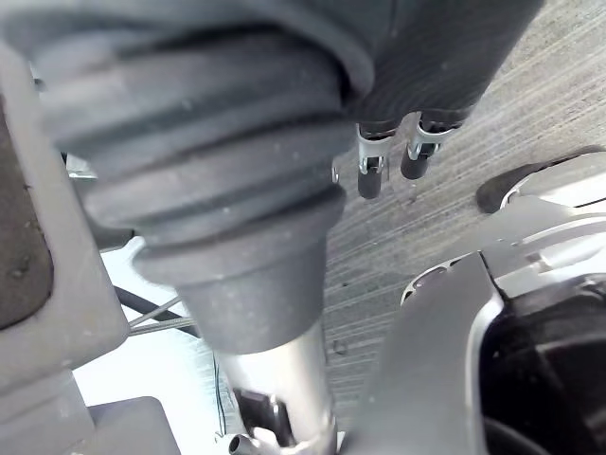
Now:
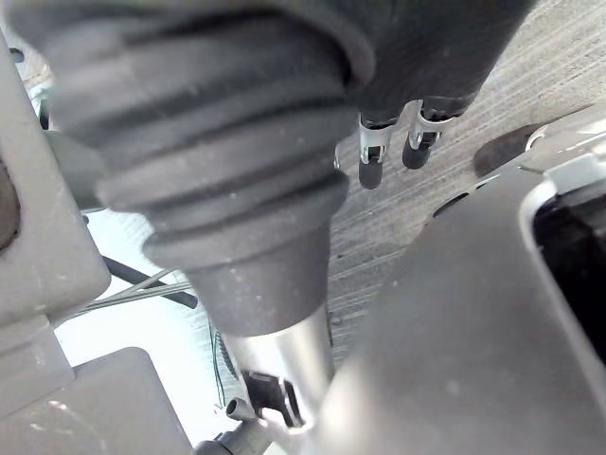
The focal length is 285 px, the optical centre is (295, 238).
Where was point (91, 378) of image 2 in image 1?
[109, 429]
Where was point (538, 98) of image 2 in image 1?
[537, 139]
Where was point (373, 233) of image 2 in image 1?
[378, 263]
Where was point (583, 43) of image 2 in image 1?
[580, 88]
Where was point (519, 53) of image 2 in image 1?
[518, 97]
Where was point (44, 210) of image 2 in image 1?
[74, 270]
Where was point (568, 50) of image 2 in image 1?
[566, 95]
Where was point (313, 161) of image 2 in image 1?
on the gripper
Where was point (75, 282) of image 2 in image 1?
[98, 336]
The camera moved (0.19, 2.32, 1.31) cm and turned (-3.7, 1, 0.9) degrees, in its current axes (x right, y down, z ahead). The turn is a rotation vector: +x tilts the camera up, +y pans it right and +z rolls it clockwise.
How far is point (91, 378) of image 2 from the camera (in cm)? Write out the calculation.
Same point in image 1: (109, 429)
Lens distortion: small
Without the rotation = (109, 429) rotated by (3.7, -1, -0.9) degrees = (112, 408)
Disparity in y = 408 − 378 = 30 px
Pixels from centre = 408 − 238 = 170 px
Depth = (focal length × move down − pixels from centre × move ahead) ÷ disparity = (285 × 2.32 − 170 × 1.31) ÷ 30 = (661.2 − 222.7) ÷ 30 = 438.5 ÷ 30 = 14.6 cm
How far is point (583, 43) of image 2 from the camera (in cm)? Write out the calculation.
Same point in image 1: (580, 88)
Lens distortion: too large to triangulate
Depth by eye ≈ 40.0 cm
